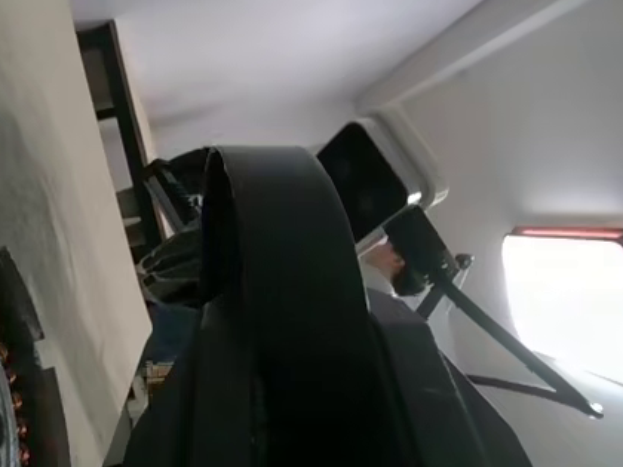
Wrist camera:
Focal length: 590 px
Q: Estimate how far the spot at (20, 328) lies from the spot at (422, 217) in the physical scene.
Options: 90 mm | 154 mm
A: 154 mm
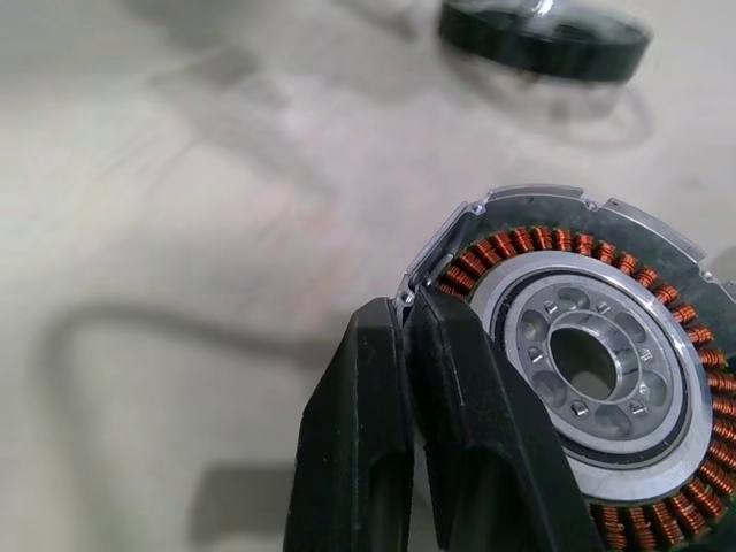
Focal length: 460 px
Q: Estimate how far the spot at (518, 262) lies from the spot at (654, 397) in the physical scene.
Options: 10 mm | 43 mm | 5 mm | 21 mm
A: 43 mm
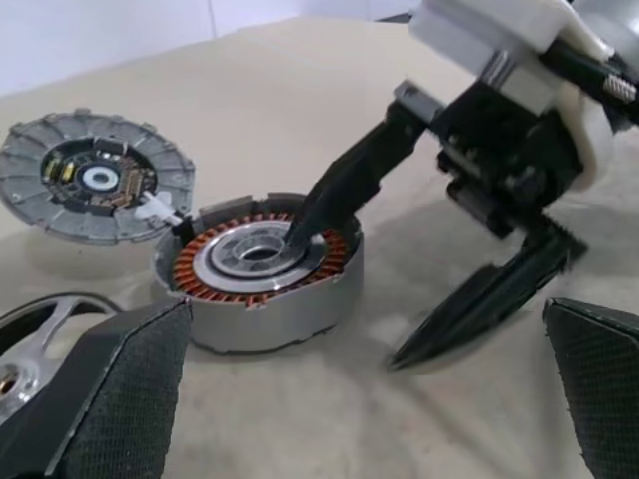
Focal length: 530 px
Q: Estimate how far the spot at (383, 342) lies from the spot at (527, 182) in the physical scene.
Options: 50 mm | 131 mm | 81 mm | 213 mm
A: 81 mm
